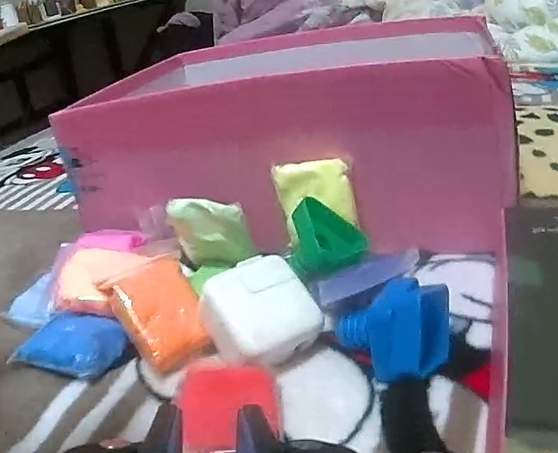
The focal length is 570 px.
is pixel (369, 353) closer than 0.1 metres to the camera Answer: no
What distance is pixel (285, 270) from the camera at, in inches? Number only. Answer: 10.4
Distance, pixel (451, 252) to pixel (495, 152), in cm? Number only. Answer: 6.4
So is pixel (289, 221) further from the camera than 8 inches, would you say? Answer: yes
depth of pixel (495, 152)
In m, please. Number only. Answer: 0.281
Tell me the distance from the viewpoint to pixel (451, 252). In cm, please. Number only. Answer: 31.4
